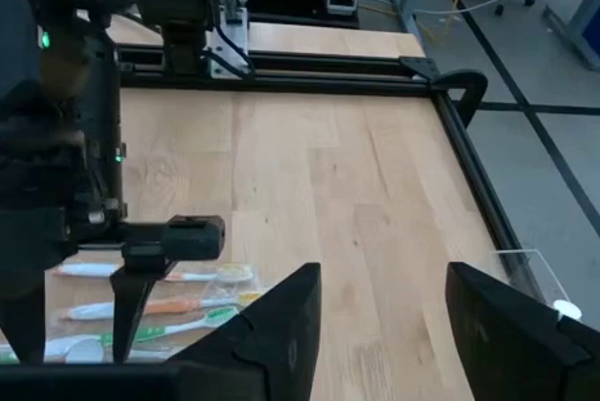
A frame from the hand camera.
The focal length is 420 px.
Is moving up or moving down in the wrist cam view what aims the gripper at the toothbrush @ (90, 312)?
down
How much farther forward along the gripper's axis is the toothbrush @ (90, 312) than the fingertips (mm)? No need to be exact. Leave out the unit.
211
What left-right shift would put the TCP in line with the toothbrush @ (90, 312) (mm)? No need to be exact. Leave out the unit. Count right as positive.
-233
